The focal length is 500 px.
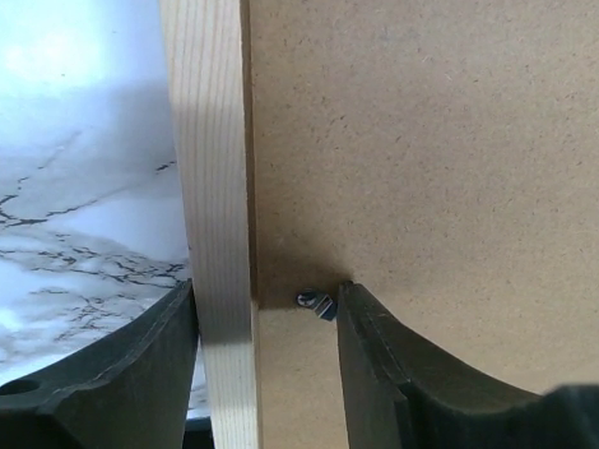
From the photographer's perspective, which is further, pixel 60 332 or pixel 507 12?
pixel 60 332

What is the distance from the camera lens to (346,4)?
0.11 metres

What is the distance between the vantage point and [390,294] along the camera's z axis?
15.8 centimetres

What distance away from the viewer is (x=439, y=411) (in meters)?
0.05

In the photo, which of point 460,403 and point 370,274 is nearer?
point 460,403

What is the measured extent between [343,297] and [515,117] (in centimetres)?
6.4

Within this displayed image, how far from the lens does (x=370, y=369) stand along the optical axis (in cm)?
9.0

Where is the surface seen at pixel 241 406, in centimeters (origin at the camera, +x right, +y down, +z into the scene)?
(-1.9, 6.0, 16.4)

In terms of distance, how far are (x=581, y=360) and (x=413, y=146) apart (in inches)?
4.83

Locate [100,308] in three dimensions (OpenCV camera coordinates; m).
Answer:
(-0.062, 0.026, 0.153)

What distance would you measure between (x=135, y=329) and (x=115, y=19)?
0.216ft

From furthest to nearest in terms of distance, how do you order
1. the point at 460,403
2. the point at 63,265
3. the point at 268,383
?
the point at 268,383
the point at 63,265
the point at 460,403

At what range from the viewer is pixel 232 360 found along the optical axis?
0.15 meters

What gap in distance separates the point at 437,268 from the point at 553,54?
0.07 m

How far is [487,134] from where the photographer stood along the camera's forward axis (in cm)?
13.0

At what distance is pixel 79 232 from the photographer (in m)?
0.14

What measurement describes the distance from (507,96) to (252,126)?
0.209ft

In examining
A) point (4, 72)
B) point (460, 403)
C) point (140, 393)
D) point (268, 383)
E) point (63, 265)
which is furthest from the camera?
point (268, 383)

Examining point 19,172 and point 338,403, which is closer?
point 19,172

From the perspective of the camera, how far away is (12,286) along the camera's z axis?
0.14 m

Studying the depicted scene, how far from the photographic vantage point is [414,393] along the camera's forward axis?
68 mm

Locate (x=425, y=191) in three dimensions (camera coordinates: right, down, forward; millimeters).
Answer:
(34, -9, 138)

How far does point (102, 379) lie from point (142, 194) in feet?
0.22
